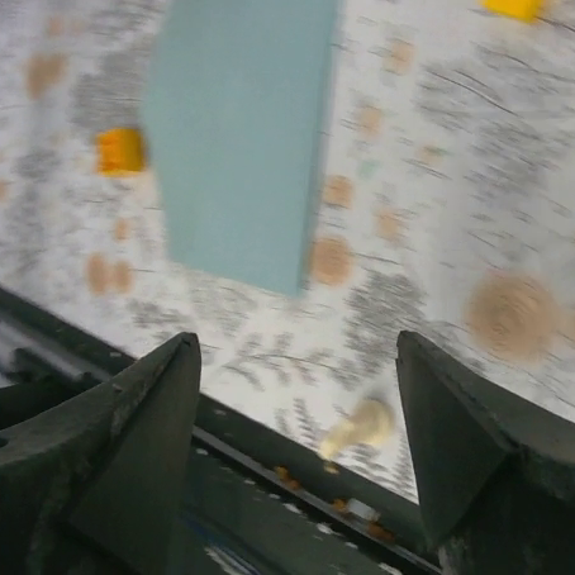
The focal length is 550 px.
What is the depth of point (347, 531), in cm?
32.2
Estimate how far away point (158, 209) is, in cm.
41.7
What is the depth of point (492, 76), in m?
0.251
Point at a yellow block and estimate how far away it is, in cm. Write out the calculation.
Pixel: (122, 162)
Edge pixels: (119, 128), (121, 176)
Apparent size = √((121 − 119)² + (176 − 128)²) = 48 px
Physical size ≈ 3.6 cm
Depth = focal length × physical size ÷ apparent size = 550 × 3.6 ÷ 48 = 41.2 cm
